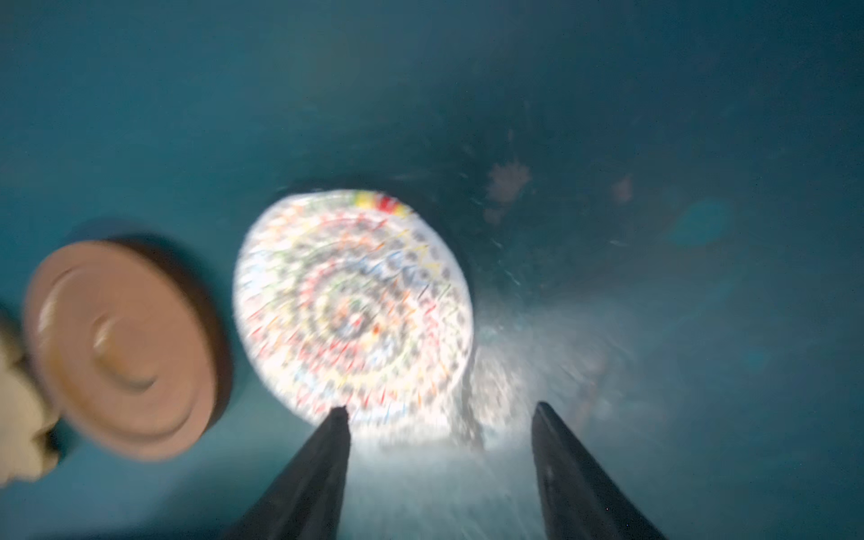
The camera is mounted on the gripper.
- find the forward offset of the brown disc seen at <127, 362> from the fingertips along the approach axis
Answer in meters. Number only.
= 0.055
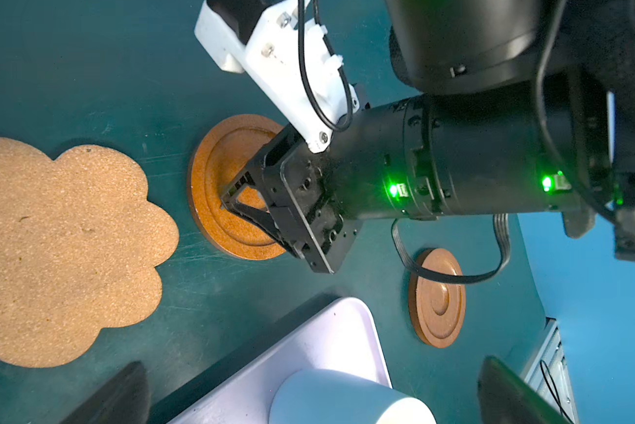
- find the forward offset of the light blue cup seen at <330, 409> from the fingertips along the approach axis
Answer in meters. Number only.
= 0.067
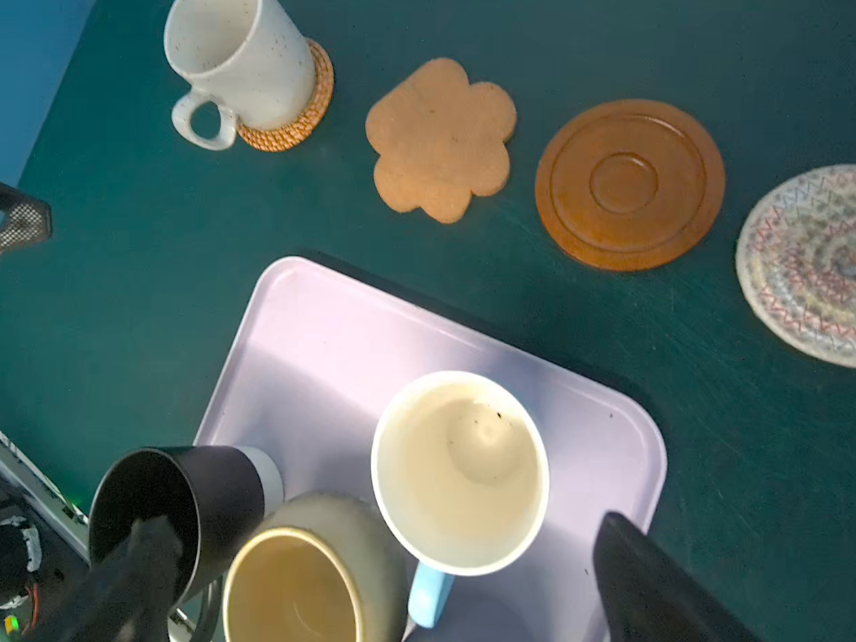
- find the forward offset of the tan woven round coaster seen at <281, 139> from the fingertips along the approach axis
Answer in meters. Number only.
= 0.365
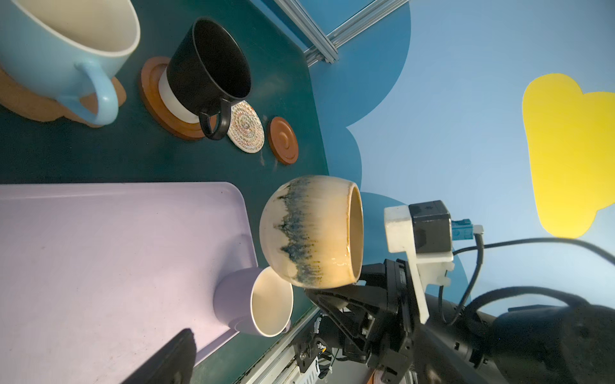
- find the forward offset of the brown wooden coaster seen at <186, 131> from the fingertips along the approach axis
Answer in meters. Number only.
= 0.268
